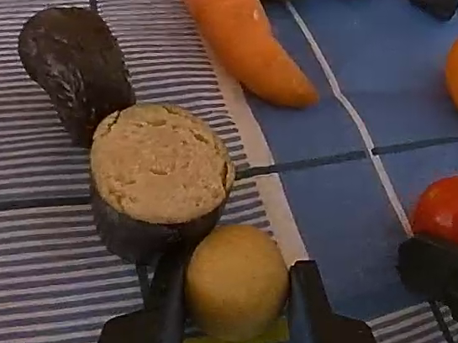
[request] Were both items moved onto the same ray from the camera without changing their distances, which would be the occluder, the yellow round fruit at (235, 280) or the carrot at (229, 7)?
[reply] the yellow round fruit
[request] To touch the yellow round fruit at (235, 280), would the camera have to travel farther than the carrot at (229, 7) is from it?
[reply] no
